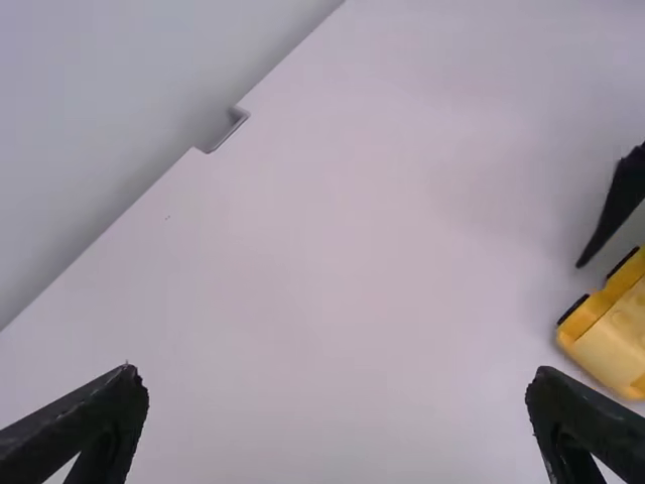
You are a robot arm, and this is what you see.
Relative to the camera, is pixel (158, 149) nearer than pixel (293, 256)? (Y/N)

N.

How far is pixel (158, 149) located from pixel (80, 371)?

It's about 238 mm.

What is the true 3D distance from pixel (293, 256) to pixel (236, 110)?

It comes to 212 mm.

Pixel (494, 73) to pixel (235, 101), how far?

291 mm or so.

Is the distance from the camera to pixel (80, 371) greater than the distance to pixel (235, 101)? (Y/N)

N.

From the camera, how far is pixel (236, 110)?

About 447 mm.

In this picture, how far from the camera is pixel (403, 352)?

Estimated at 276 mm.

